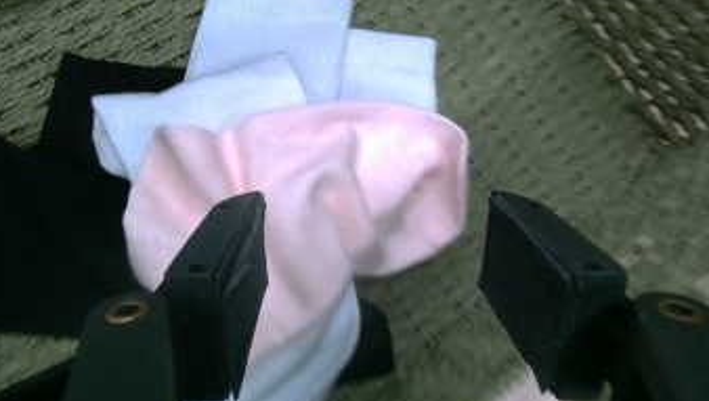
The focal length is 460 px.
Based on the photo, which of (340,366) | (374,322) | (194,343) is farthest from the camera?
(374,322)

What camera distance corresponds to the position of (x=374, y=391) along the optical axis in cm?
20.9

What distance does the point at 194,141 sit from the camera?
0.578ft

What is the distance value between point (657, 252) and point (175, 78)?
21.0cm

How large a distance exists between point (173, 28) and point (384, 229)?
14.0 cm

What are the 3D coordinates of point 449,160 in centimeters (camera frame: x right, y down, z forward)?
(4.4, -1.8, 21.3)

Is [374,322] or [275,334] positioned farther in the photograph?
[374,322]

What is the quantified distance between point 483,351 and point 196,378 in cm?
14.4

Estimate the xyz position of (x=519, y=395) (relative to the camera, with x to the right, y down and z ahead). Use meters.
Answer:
(0.053, 0.063, 0.150)

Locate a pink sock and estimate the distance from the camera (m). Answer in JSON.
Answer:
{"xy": [349, 171], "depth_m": 0.189}

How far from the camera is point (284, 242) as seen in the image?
17.1 cm

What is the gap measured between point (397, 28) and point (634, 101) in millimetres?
149

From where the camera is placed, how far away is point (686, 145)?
0.820 ft

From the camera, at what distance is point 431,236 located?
217mm

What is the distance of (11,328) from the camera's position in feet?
0.571

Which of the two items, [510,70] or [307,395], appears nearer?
[307,395]

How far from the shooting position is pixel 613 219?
22.8 centimetres

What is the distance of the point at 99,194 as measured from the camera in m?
0.177
